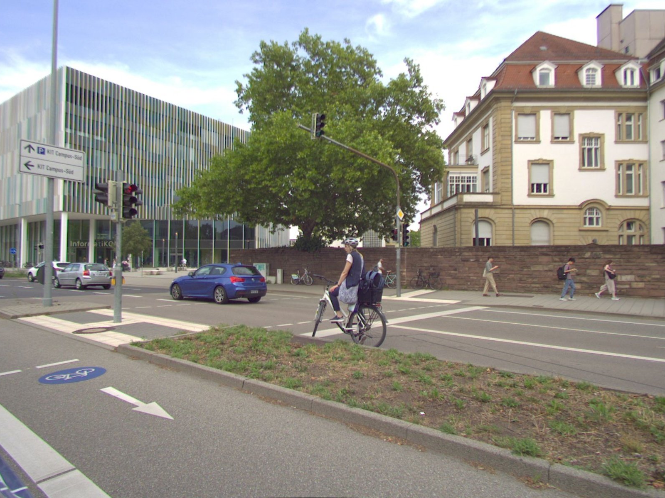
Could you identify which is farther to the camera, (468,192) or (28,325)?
(468,192)

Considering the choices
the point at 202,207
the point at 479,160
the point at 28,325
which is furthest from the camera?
the point at 479,160

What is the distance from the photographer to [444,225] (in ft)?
125

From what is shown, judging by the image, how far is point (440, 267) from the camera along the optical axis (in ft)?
73.0

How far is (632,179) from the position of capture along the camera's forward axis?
34.7 meters

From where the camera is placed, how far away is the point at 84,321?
932 cm

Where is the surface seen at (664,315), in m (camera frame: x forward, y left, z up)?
(13.09, -10.09, -1.96)

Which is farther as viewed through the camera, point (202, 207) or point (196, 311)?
point (202, 207)

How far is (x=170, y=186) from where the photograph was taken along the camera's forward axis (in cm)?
7019

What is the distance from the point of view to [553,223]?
34.4m

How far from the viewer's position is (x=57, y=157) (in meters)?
12.1

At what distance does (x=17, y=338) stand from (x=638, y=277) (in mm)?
21614

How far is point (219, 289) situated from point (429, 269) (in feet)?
40.5

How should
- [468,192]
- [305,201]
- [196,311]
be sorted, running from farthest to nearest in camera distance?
[468,192] > [305,201] > [196,311]

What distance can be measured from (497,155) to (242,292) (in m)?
28.3

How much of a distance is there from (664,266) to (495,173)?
60.3 ft

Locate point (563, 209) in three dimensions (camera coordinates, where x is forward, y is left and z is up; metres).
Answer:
(34.28, -18.61, 3.12)

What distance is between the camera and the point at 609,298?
59.2ft

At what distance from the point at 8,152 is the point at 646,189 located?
87.0 metres

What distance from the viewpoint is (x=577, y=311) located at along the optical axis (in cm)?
1426

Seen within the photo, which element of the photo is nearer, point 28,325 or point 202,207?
point 28,325

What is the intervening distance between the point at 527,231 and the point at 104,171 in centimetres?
5781

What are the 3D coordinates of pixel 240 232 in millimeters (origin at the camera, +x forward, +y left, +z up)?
(67867, 15339, 2642)
